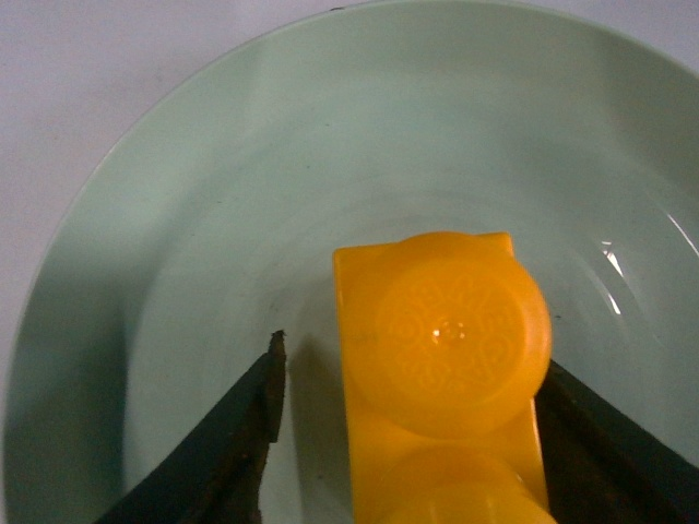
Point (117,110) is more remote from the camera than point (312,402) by 2.3 cm.
